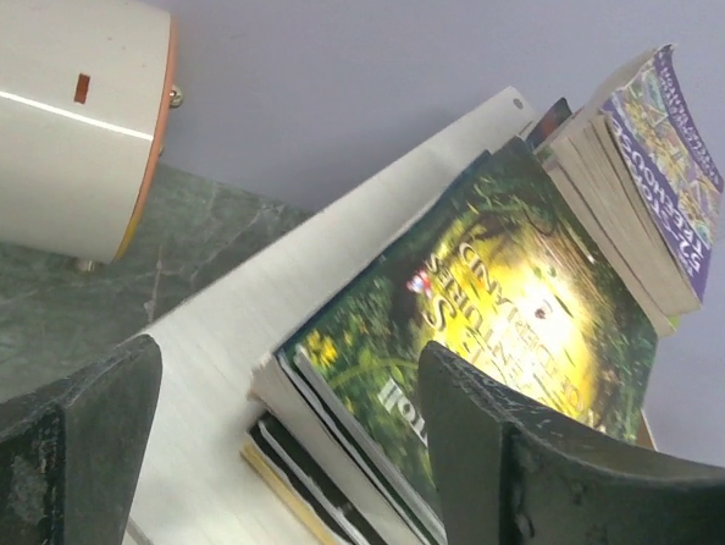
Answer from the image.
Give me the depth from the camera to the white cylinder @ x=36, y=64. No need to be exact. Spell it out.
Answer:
Fifteen inches.
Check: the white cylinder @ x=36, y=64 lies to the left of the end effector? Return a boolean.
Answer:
True
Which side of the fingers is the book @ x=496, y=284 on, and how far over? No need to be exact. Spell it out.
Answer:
Four inches to the right.
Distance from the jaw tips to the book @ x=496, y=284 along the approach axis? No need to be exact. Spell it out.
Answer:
Three inches.
